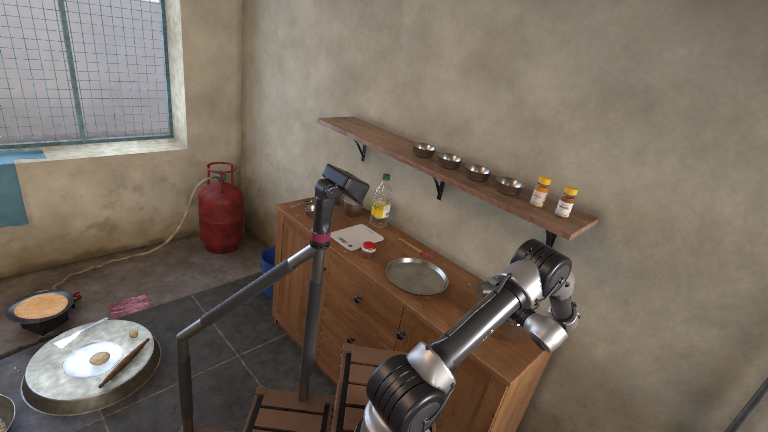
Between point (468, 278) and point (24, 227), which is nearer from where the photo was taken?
point (468, 278)

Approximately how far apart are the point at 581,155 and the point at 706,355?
720 mm

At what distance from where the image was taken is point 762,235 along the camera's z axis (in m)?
1.085

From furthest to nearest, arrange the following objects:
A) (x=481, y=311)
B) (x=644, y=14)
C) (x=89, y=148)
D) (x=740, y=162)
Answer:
(x=89, y=148) → (x=644, y=14) → (x=740, y=162) → (x=481, y=311)

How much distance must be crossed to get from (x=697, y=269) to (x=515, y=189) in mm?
576

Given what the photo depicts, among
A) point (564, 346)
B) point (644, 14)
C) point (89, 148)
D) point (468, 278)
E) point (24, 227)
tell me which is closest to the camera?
point (644, 14)

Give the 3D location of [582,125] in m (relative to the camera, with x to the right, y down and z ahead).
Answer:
(0.666, -0.304, 1.349)

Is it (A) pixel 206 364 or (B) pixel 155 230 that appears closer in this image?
(A) pixel 206 364

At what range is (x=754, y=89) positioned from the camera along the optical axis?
1.038m

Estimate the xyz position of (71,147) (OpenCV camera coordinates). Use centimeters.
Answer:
(-198.0, -43.4, 254.8)

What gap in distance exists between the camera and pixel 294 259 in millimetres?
1042

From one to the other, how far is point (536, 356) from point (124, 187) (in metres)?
2.678

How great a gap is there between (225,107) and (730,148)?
284.3 cm

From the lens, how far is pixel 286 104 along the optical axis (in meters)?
2.566

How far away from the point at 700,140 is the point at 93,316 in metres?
2.871

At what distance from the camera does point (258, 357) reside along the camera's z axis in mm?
2189

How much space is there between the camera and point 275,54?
2.544 metres

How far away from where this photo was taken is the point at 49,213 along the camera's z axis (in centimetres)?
243.9

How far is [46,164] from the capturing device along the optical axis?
2.329m

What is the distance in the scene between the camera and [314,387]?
207.5 cm

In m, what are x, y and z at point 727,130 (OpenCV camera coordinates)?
(0.933, -0.232, 1.092)

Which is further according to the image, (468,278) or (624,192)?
(468,278)

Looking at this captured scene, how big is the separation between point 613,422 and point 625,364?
0.251 metres
